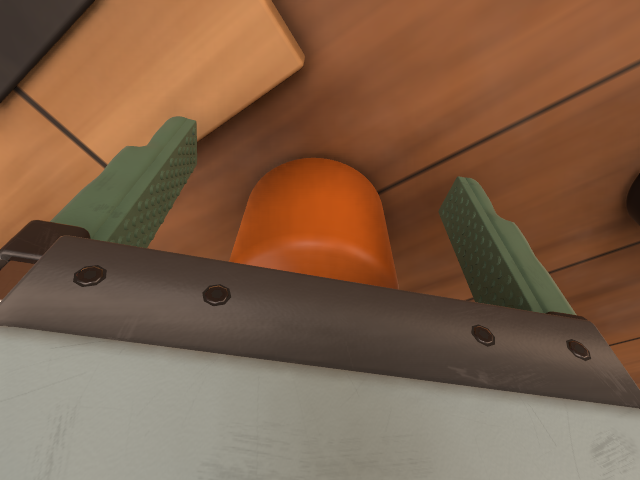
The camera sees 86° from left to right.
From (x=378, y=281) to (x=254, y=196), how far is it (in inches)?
3.05

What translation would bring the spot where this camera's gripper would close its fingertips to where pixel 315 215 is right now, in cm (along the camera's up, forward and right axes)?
(-2.1, -0.9, -0.5)

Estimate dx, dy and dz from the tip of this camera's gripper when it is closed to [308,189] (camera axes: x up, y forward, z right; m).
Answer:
(-0.008, 0.006, -0.009)

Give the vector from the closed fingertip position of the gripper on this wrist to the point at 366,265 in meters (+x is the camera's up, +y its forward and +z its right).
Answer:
(-0.040, -0.015, 0.015)

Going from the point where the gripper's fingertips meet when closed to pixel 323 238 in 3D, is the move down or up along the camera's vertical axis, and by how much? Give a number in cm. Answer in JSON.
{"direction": "down", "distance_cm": 3.0}

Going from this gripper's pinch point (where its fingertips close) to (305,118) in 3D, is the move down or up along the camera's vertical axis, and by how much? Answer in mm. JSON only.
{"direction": "up", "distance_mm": 29}

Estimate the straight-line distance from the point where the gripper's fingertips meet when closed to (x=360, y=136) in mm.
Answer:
38

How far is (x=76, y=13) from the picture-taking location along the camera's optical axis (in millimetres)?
126

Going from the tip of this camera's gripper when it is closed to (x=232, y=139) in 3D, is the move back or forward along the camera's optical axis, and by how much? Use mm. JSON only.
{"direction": "forward", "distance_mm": 28}

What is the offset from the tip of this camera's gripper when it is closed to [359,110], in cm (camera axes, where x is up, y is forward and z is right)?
(3.2, 1.7, 1.6)

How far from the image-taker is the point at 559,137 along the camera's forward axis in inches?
6.84

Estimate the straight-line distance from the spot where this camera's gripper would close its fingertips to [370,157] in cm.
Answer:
4.3

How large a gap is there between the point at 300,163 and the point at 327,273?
0.223 ft

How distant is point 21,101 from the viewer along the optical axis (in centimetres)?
15.2

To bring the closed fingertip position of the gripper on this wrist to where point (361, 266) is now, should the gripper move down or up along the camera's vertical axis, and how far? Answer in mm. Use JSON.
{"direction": "down", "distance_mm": 41}

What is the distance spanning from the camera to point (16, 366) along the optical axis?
0.145 feet

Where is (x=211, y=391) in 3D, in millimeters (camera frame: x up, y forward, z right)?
(-21, 47, -15)

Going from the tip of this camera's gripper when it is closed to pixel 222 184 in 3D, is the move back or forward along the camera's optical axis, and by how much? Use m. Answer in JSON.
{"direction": "forward", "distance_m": 0.046}

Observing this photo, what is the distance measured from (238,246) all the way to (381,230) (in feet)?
0.212

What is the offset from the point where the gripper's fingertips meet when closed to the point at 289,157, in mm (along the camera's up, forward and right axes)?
(13, 34, -20)
